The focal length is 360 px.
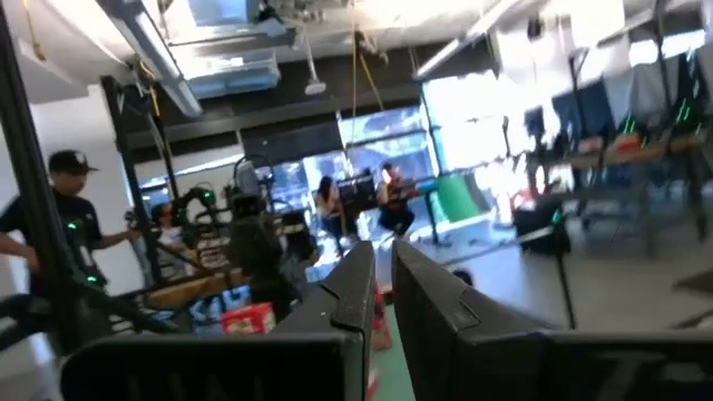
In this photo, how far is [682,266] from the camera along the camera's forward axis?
243.5cm

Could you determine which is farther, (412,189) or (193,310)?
(412,189)

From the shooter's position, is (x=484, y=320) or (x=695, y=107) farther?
(x=695, y=107)

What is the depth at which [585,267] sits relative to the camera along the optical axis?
281.5 cm

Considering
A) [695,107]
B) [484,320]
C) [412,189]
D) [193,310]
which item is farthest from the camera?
[412,189]

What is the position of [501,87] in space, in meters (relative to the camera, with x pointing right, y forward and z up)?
(1.937, 4.743, 1.451)

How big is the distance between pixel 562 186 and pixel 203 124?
4.068 meters

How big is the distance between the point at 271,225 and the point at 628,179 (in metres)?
3.399

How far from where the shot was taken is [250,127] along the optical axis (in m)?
4.511

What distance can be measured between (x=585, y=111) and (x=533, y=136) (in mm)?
555

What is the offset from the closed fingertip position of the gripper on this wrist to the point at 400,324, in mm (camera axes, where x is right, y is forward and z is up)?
(1, -17, -13)

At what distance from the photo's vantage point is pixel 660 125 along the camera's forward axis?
2.995 metres

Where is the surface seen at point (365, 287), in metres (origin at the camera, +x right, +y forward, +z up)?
(0.003, 0.076, -0.019)

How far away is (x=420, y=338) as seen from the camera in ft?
0.250

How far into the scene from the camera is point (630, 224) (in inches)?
126.82

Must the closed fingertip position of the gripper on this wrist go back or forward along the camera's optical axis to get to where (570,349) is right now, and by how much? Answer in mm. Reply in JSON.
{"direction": "back", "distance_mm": 74}

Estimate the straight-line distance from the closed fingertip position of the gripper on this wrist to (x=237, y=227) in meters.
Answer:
0.503

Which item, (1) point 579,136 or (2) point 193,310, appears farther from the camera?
(1) point 579,136

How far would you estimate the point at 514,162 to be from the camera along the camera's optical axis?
424.8cm

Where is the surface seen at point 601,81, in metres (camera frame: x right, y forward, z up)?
(2.517, 3.670, 1.186)

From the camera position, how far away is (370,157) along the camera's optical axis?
4.611 metres

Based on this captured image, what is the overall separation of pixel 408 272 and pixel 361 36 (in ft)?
15.056

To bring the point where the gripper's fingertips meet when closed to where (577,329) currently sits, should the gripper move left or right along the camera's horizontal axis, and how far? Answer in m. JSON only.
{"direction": "right", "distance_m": 1.242}

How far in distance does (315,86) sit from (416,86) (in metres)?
1.293

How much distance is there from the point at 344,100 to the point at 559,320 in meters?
3.425

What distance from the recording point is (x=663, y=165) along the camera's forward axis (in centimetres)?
303.9

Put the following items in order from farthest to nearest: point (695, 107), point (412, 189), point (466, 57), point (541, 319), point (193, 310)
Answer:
point (466, 57) > point (412, 189) > point (695, 107) > point (541, 319) > point (193, 310)
